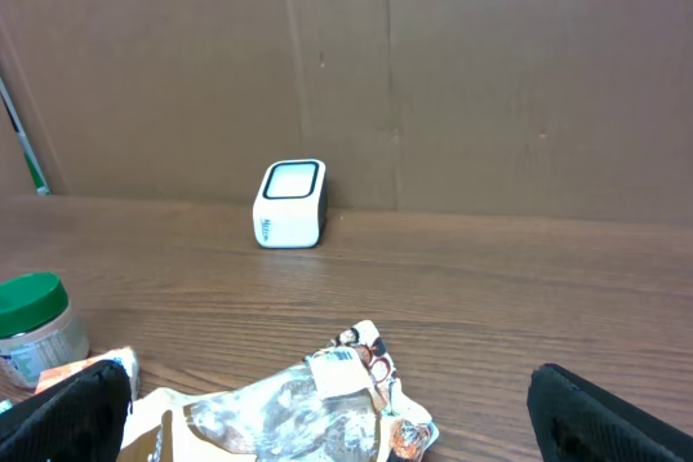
> Relative to the gripper, is the green lid on the right? (Y/N)
N.
> The green-lidded jar fixed: must the gripper move left to align with it? (Y/N)
Y.
